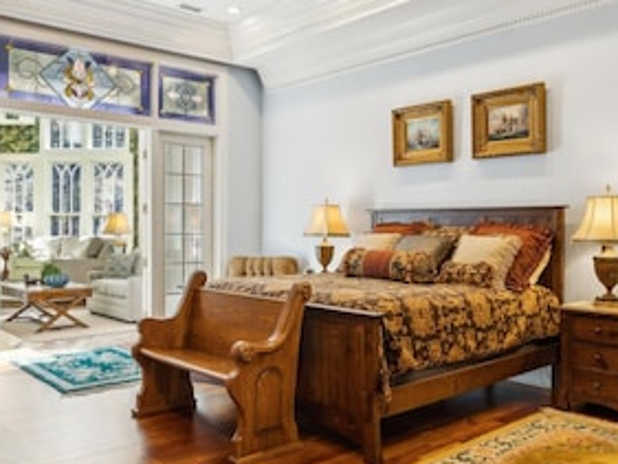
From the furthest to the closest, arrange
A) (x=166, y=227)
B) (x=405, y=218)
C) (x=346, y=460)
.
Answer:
(x=166, y=227) → (x=405, y=218) → (x=346, y=460)

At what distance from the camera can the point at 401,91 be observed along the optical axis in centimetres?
563

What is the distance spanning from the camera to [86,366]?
5.24 meters

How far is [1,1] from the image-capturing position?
5342 millimetres

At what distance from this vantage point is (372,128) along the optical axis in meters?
5.89

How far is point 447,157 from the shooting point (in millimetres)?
5193

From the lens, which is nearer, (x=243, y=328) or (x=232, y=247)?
(x=243, y=328)

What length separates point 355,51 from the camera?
5.90 m

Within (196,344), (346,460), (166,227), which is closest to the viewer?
(346,460)

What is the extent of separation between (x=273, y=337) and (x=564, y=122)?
2.68m

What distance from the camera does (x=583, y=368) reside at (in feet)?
12.8

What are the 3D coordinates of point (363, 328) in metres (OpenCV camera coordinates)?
(0.27, 0.47, 3.14)

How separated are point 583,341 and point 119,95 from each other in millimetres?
4630

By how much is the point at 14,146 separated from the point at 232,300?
360 inches

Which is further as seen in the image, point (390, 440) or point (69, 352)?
point (69, 352)

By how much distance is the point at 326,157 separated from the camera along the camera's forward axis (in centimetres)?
636

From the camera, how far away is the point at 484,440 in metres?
3.42

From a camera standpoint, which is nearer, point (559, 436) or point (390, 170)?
point (559, 436)

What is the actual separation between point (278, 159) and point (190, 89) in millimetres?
1163

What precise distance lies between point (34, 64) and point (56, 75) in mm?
198

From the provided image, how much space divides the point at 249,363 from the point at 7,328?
5.06 m

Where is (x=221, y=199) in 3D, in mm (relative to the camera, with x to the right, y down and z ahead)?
(-921, -354, 6923)

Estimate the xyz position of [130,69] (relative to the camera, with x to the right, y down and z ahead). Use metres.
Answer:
(-1.70, -1.57, 6.30)
